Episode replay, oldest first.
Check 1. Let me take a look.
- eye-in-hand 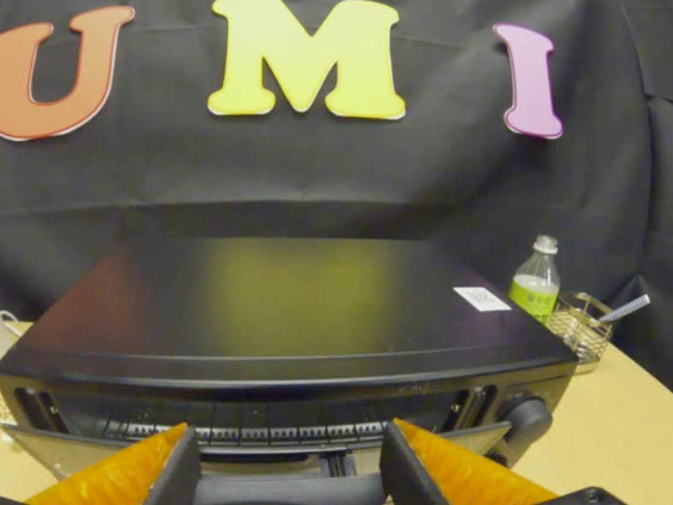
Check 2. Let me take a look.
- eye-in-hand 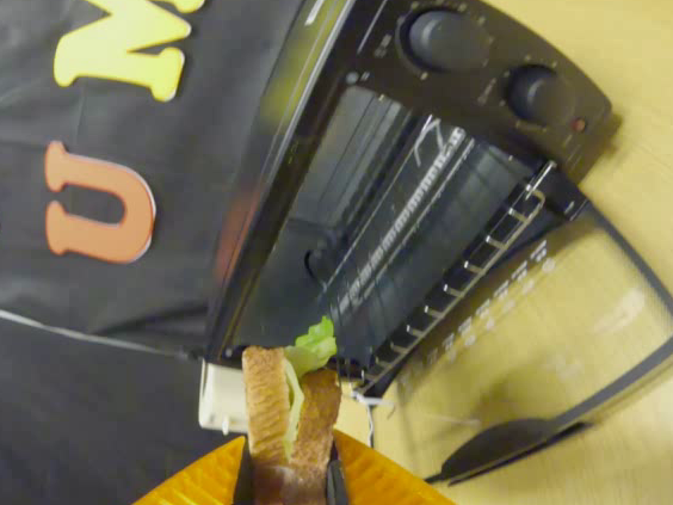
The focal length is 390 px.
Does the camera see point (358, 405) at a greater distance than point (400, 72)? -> Yes.
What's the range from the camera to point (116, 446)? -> 68.8 centimeters.
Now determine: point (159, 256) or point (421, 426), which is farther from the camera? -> Point (159, 256).
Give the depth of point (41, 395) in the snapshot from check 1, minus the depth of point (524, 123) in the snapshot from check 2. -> -4.8 centimeters.
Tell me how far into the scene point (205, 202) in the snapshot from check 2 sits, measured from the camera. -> 71.3 centimeters.
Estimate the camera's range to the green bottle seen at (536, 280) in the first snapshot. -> 40.3 centimeters.
